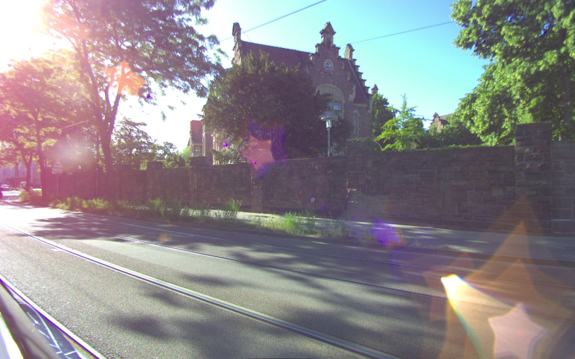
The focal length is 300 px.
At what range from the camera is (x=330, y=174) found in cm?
1116

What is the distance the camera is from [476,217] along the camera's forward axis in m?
8.33

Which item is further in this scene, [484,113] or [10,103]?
[10,103]

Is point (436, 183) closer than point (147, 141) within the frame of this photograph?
Yes

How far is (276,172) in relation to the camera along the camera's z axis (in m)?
12.8

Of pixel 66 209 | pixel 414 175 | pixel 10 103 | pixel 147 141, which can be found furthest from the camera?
pixel 147 141

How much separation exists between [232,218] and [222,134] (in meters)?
12.1

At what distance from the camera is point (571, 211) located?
23.6 feet

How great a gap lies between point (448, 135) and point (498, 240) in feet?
236

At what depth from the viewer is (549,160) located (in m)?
7.29

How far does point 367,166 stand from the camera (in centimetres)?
1028

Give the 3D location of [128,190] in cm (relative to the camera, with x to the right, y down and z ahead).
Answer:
(-1110, 85, 2141)

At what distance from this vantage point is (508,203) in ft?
25.8

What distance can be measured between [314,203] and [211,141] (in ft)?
195

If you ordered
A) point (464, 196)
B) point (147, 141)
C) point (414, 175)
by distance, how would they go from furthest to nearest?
point (147, 141)
point (414, 175)
point (464, 196)

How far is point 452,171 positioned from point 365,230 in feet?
9.88

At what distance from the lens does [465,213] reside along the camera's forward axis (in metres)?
8.49

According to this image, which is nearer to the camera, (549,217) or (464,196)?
(549,217)

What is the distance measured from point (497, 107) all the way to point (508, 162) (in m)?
8.24

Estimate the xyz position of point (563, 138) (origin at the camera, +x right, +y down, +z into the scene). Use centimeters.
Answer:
(679, -94, 723)

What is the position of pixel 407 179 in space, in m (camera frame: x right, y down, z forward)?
(3.95, 0.04, 9.46)

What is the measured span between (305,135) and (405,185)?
32.1 feet

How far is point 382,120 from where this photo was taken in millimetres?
62423
